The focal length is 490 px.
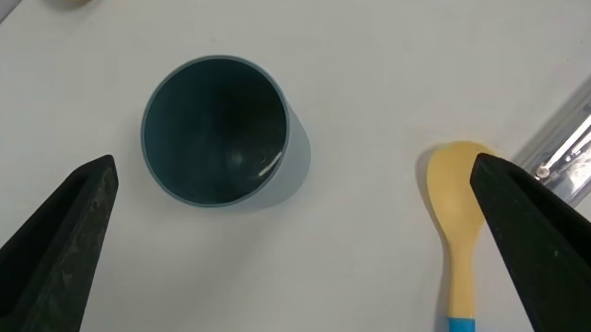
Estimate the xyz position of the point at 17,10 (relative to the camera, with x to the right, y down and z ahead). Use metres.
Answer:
(-0.226, -0.127, 0.379)

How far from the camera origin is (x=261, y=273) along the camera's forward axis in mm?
318

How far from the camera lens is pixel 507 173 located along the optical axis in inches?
4.59

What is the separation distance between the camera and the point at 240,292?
0.319 m

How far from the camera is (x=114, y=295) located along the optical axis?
334 millimetres

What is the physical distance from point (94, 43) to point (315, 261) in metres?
0.233

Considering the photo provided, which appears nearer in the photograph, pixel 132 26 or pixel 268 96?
pixel 268 96

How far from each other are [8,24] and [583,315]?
0.431m

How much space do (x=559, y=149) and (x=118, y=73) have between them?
296 millimetres

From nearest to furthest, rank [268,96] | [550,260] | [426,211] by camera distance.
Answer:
[550,260] → [268,96] → [426,211]

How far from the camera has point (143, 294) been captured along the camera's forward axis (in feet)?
1.083

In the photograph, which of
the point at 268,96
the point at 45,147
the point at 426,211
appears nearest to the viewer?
the point at 268,96

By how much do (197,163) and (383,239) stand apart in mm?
125

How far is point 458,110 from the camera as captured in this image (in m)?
0.311

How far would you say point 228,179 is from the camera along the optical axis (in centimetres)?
32.3

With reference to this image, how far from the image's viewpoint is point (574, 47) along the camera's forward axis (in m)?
0.304

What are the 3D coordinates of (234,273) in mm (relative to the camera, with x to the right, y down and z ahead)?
(-41, 72, 321)

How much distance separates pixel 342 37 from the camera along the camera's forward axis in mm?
330

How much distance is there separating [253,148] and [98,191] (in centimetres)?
22.6

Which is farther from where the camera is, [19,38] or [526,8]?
[19,38]

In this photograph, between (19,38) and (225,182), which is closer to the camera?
(225,182)

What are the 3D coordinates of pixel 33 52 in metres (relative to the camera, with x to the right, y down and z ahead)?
(-0.208, -0.090, 0.371)

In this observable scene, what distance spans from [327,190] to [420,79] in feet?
0.301
